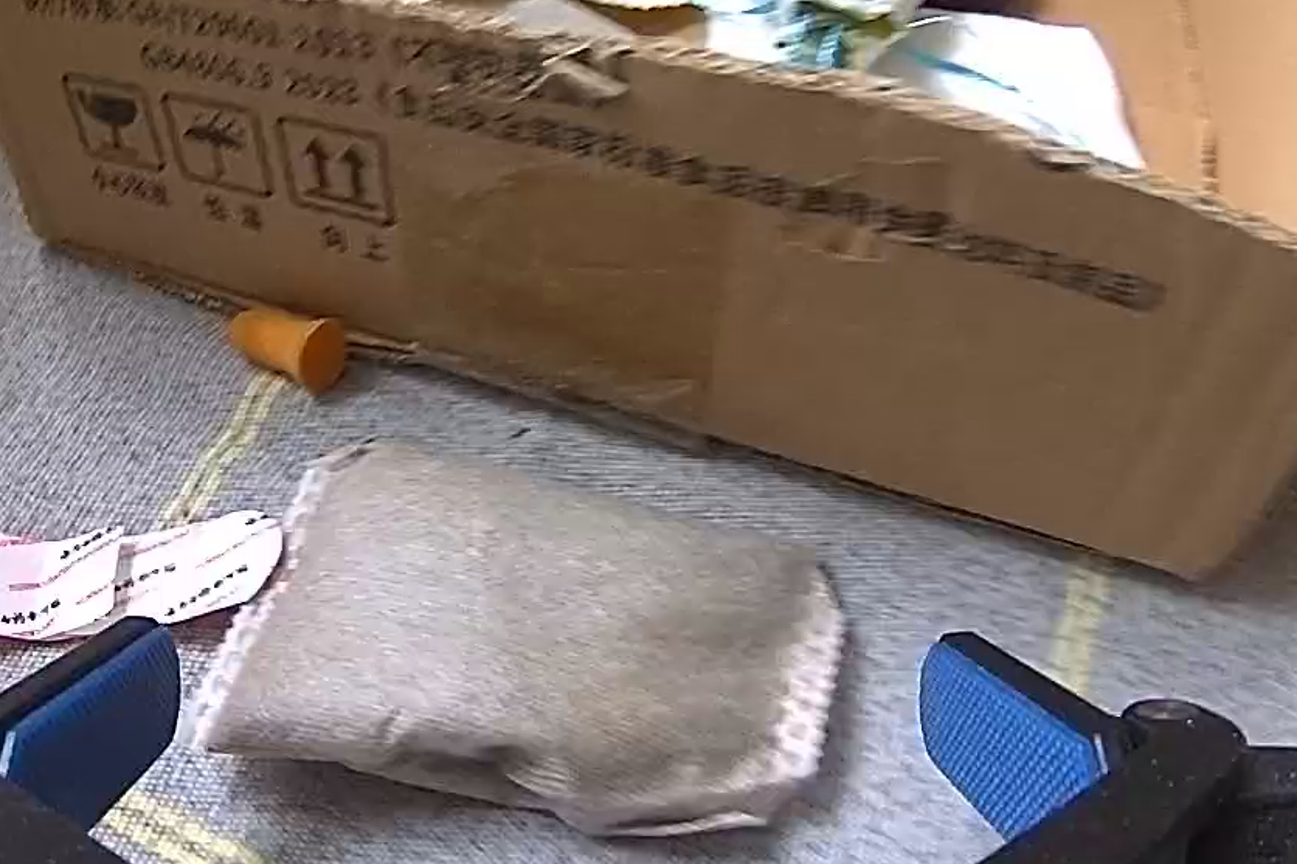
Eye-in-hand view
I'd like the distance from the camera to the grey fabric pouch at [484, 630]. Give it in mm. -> About 159 millimetres
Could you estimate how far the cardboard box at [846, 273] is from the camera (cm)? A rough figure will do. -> About 16 centimetres
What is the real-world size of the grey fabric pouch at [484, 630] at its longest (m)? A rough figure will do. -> About 0.09 metres
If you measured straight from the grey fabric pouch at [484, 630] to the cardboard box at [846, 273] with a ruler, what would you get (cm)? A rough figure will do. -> About 7 centimetres
